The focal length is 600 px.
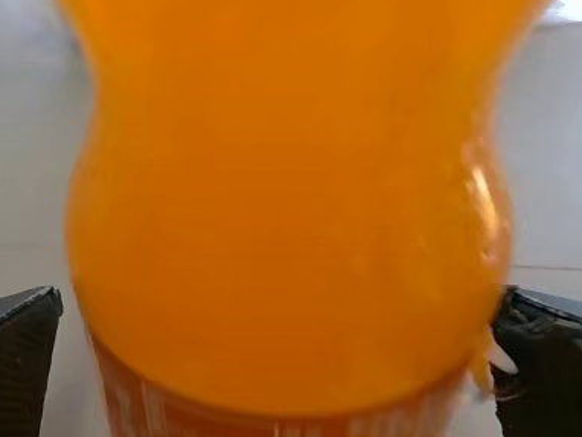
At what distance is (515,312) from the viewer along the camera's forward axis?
0.090 metres

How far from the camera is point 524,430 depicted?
0.085 m

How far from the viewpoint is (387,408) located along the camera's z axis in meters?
0.074

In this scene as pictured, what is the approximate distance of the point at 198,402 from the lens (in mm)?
71

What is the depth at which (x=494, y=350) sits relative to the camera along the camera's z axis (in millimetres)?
91

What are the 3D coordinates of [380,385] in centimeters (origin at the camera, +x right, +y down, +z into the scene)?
(1.0, 2.0, 7.2)

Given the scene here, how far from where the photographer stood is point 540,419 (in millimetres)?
82

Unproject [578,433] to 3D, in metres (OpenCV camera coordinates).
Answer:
(0.034, 0.026, 0.075)

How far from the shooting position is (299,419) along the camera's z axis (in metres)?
0.070

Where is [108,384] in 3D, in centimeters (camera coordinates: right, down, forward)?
(-2.5, 2.3, 7.9)

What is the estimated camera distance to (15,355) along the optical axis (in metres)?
0.076

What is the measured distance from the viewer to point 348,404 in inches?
2.77
